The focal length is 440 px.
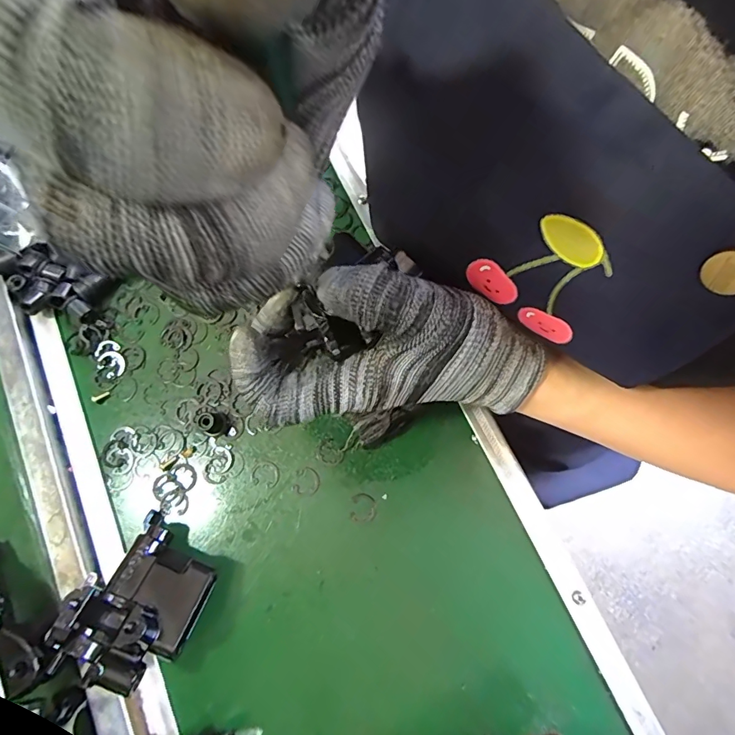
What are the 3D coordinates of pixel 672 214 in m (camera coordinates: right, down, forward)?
(0.099, -0.050, 0.145)

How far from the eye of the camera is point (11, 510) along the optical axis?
0.961ft

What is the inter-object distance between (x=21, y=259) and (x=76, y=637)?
10.19 inches

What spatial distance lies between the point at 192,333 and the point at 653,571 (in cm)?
106.3

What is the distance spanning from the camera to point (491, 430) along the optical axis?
0.998ft

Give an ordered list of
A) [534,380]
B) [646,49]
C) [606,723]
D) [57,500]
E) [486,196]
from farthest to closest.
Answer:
[57,500] > [606,723] > [534,380] > [486,196] > [646,49]

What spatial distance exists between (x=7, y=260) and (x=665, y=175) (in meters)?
0.40

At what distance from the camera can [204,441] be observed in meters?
0.31

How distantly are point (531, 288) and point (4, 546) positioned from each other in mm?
349

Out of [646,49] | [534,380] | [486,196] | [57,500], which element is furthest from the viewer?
[57,500]

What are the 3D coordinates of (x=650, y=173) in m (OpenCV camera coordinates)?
(0.091, -0.063, 0.144)

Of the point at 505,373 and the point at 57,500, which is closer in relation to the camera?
the point at 505,373

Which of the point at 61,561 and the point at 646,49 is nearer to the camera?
the point at 646,49

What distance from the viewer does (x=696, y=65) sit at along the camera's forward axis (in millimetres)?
132

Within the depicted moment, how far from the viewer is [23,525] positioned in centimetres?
29.1

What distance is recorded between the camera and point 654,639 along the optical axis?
0.88 metres

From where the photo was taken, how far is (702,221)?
0.463 feet

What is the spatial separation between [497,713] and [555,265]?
0.26 meters

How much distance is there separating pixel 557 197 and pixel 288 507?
24.0cm

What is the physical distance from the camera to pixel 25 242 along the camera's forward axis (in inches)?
12.77

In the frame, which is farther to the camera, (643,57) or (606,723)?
(606,723)

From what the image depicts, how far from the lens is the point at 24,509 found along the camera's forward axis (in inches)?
11.53

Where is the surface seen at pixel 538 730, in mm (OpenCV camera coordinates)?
(98, 208, 255)
